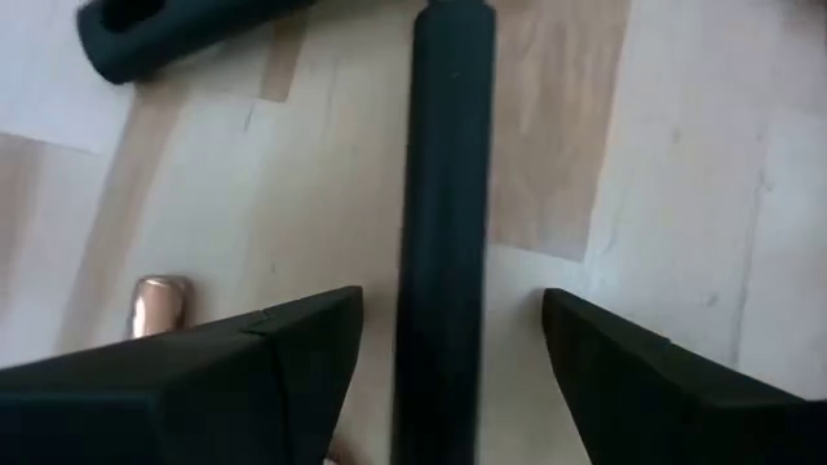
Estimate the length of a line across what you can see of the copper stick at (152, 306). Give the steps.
Physical span: about 1.3 cm
Opposite edges: (131, 305), (186, 309)
Span in pixels = sqrt((186 - 131)^2 + (309 - 305)^2) = 55 px
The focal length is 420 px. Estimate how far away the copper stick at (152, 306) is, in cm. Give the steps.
Distance from the camera = focal length * physical span / span in pixels = 420 * 1.3 / 55 = 9.9 cm
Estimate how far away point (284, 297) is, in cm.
10.6
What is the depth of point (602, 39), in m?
0.11
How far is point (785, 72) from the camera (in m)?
0.11
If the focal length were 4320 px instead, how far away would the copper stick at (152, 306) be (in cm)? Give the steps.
Distance from the camera = focal length * physical span / span in pixels = 4320 * 1.3 / 55 = 102.1 cm
